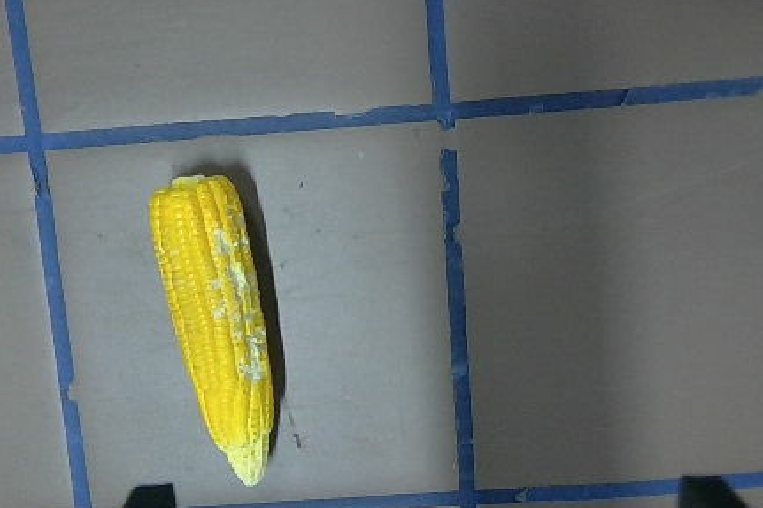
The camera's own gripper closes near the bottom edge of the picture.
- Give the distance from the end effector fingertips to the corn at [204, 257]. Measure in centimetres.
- 29.4 centimeters
